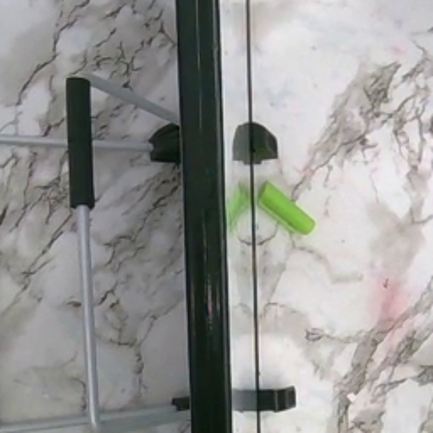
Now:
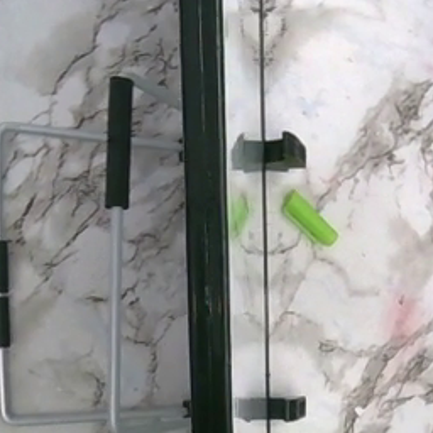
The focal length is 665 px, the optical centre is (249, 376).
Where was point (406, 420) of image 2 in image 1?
[400, 403]
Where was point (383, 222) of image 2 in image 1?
[360, 207]
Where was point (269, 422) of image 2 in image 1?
[259, 413]
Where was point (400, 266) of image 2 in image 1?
[381, 249]
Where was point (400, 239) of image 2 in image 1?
[379, 222]
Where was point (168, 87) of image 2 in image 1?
[132, 89]
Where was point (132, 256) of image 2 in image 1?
[109, 258]
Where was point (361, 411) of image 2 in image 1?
[353, 398]
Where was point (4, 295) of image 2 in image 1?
out of view
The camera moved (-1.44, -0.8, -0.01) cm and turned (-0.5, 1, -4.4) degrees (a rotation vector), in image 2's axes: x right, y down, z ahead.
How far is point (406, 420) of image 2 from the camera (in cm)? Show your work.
Match in image 1: (400, 403)
Lens distortion: small
With the camera's turn undone = (400, 403) rotated by (0.5, -1, 4.4) degrees = (386, 408)
Disparity in x = 386 - 406 = -20 px
Pixels from centre = 386 - 249 = 137 px
Depth = (focal length × move right - pixels from centre × move ahead) / disparity = (665 × (-1.44) - 137 × (-0.01)) / (-20) = (-957.6 - (-1.37)) / (-20) = -956.23 / (-20) = 47.8 cm
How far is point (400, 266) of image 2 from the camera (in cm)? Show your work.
Match in image 1: (381, 249)
Lens distortion: small
With the camera's turn undone = (381, 249) rotated by (0.5, -1, 4.4) degrees = (379, 253)
Disparity in x = 379 - 400 = -21 px
Pixels from centre = 379 - 249 = 130 px
Depth = (focal length × move right - pixels from centre × move ahead) / disparity = (665 × (-1.44) - 130 × (-0.01)) / (-21) = (-957.6 - (-1.3)) / (-21) = -956.3 / (-21) = 45.5 cm
